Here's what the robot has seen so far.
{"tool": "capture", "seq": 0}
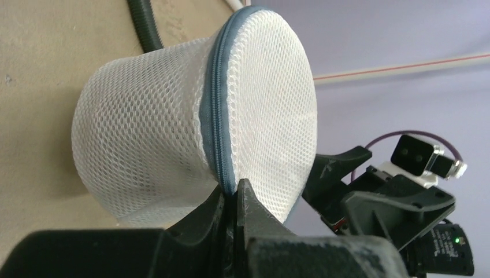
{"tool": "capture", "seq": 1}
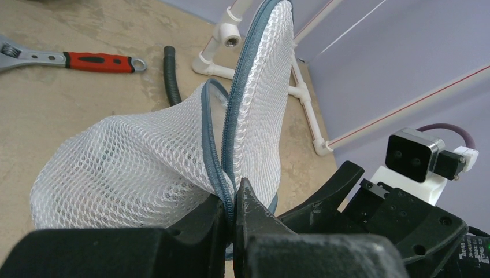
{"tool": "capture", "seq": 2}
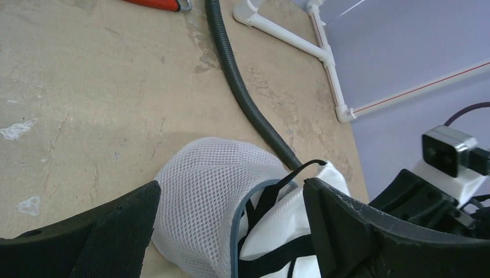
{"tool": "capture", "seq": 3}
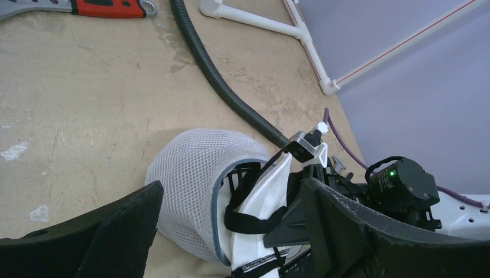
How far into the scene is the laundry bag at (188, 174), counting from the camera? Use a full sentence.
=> The camera sees the laundry bag at (188, 174) at a depth of 10.6 inches.
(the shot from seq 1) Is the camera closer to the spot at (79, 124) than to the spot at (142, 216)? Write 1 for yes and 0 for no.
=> 0
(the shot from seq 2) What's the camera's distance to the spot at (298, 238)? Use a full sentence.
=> The scene depth at the spot at (298, 238) is 8.8 inches.
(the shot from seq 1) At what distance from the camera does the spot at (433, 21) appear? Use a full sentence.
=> From where the picture was taken, the spot at (433, 21) is about 25.1 inches away.
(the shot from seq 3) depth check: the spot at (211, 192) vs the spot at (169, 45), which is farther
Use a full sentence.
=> Of the spot at (211, 192) and the spot at (169, 45), the camera is farther from the spot at (169, 45).
